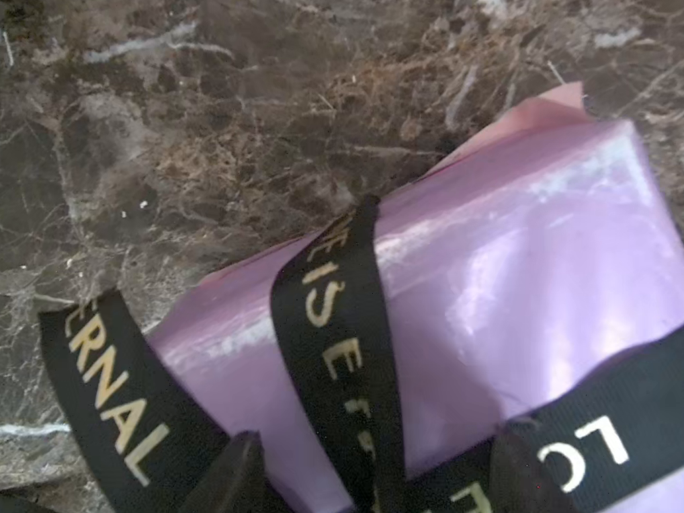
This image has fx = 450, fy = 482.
Q1. In photo terms, if a rope tied to the lilac box @ column 502, row 273 is pulled leftwards, does the lilac box @ column 502, row 273 move toward the centre or away from the centre?
a. away from the centre
b. toward the centre
A1. b

Q2. Is the black ribbon @ column 642, row 393 inside a full-height crop that spans from the image's right edge to the gripper?
a. no
b. yes
A2. b

Q3. Does a leftward nudge carry the lilac box @ column 502, row 273 toward the centre or away from the centre of the image?
a. away from the centre
b. toward the centre
A3. b

